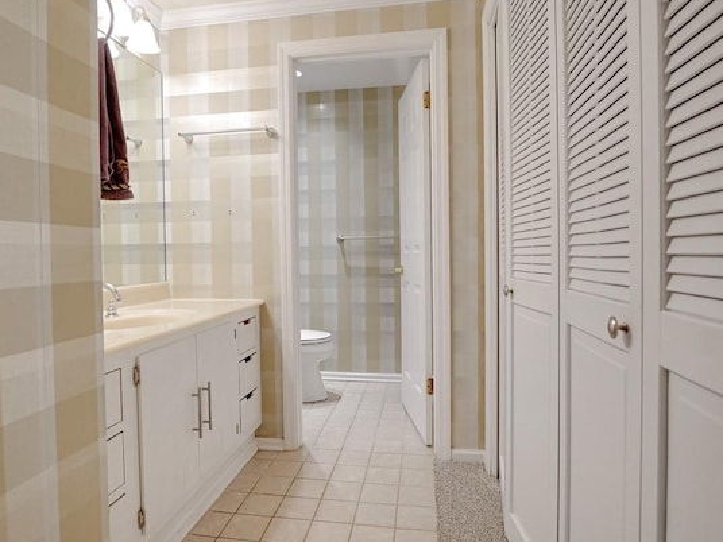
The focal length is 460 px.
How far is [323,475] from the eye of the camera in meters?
2.16

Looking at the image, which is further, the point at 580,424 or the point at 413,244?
the point at 413,244

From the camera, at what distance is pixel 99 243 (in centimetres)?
42

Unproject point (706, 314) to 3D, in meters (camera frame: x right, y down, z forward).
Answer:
(0.42, 0.05, 0.57)

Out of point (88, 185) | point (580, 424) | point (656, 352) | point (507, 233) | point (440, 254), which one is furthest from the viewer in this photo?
point (440, 254)

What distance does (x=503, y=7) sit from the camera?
64.5 inches

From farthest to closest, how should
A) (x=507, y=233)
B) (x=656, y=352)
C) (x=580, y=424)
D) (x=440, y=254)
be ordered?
(x=440, y=254)
(x=507, y=233)
(x=580, y=424)
(x=656, y=352)

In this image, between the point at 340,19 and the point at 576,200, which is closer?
the point at 576,200

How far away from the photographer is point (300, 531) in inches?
67.4

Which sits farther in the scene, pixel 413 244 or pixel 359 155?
pixel 359 155

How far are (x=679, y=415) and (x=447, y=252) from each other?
168 centimetres

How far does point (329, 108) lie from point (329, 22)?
4.66 ft

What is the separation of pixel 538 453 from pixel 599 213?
73 centimetres

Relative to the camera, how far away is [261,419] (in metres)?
2.44

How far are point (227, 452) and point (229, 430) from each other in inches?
3.6

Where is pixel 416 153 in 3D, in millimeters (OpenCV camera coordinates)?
(309, -673, 2608)

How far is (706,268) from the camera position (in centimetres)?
56

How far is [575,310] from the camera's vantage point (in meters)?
1.03

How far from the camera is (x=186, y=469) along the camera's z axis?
1.66m

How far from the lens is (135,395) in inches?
53.8

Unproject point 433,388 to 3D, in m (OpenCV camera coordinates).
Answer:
(0.38, 0.63, 2.44)

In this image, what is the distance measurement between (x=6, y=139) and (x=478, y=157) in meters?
2.17

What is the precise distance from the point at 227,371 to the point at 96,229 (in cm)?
171
